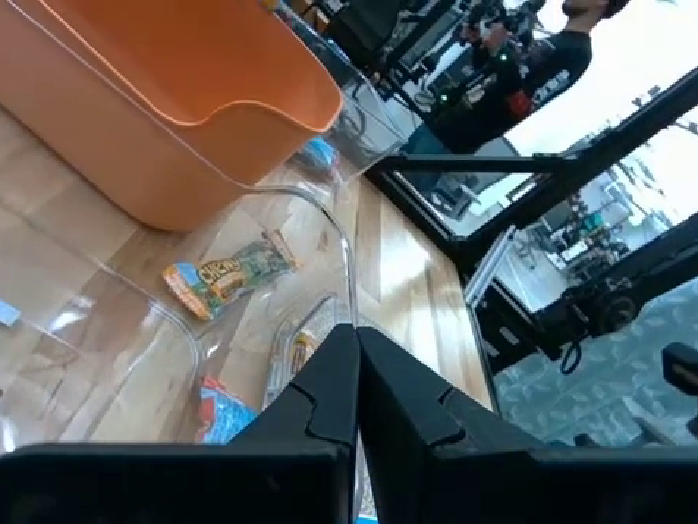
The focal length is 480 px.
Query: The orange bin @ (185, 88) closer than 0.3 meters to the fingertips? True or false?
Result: false
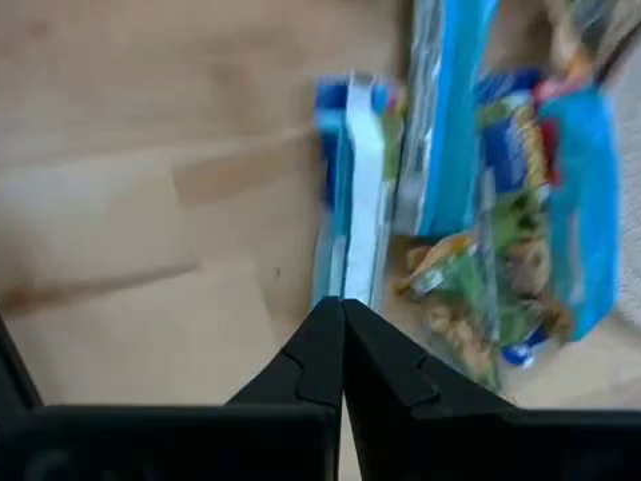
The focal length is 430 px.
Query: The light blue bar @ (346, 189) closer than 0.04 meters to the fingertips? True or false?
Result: false
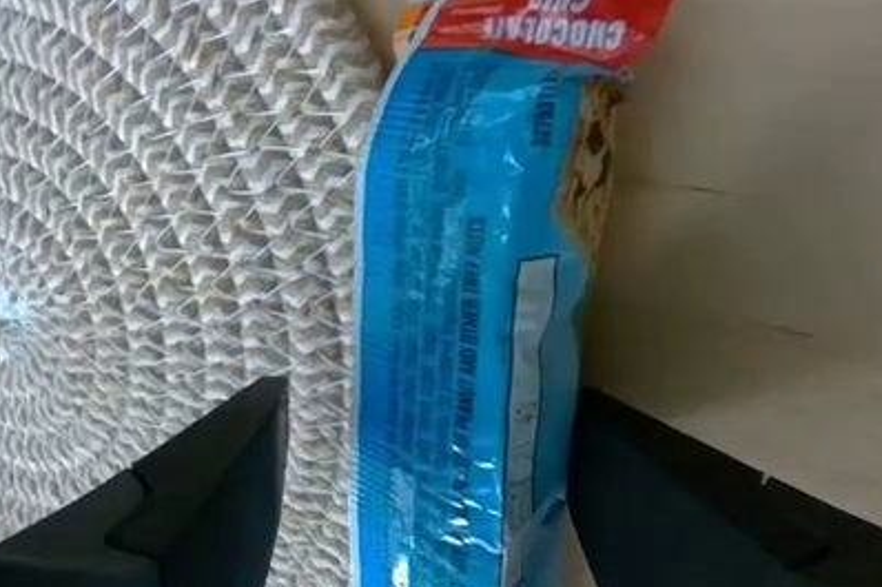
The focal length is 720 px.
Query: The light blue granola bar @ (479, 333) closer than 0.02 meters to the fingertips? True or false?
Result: false
